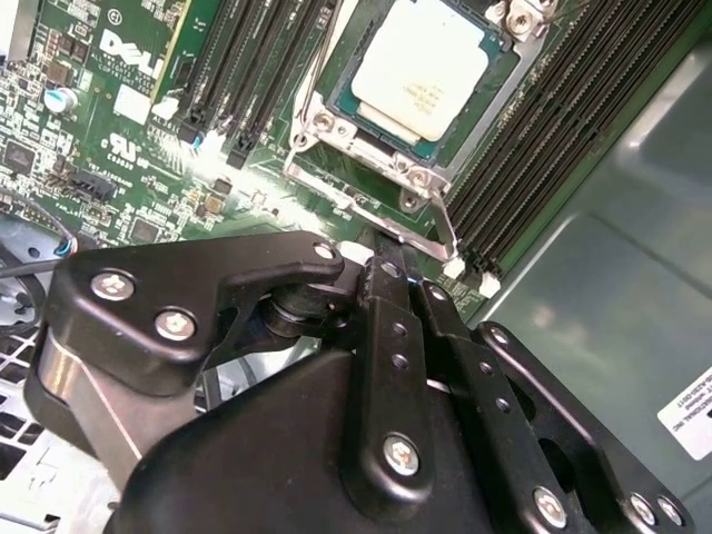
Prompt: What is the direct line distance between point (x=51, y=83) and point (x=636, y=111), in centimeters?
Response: 24.5 cm

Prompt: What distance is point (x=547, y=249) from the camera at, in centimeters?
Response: 20.6 cm

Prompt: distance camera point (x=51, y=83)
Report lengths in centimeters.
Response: 17.7 cm

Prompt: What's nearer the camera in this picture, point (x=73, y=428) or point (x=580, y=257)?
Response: point (x=73, y=428)

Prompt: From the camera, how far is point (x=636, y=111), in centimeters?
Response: 18.7 cm

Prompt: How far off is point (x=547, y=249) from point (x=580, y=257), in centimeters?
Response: 2.2 cm

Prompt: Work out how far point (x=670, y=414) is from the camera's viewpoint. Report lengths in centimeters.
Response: 12.3 cm

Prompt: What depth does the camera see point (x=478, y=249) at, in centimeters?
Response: 21.0 cm

